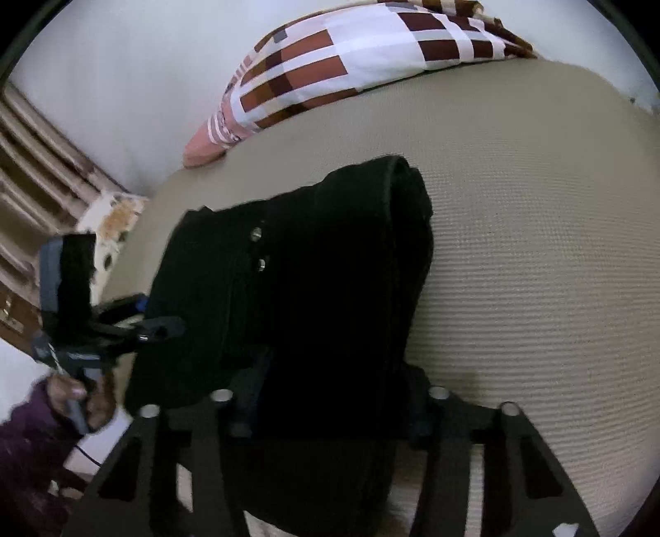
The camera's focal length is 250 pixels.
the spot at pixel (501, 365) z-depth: 96 mm
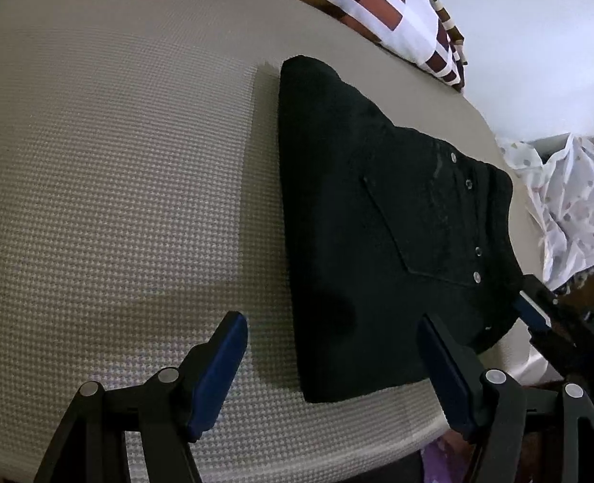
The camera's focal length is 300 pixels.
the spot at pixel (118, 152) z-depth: 139 mm
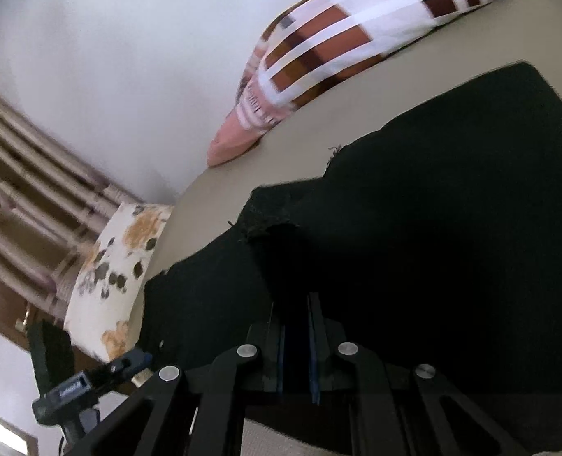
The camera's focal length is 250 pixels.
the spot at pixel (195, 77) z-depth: 577 mm
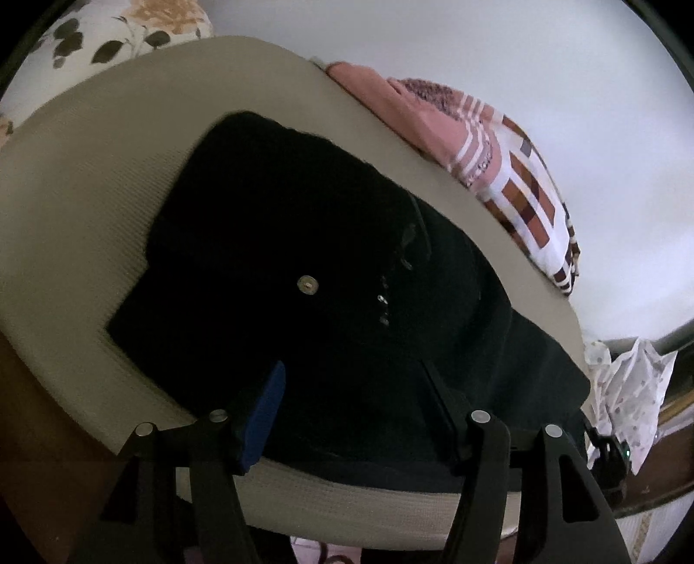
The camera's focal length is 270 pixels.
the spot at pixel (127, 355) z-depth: 105 mm
